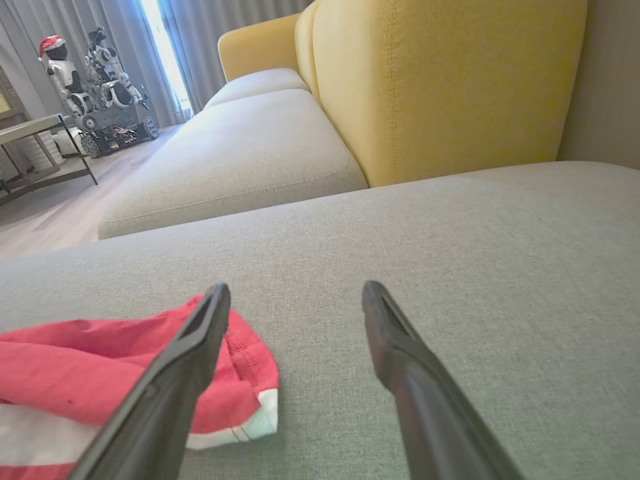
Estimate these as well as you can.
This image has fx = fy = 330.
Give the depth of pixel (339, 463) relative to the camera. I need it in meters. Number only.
0.161

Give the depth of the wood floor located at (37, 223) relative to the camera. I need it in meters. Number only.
1.675

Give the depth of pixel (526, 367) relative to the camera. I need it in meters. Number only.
0.192

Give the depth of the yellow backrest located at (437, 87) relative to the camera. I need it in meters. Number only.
0.517

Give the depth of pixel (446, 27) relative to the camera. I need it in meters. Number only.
0.478

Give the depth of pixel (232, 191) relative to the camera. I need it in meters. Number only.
0.624

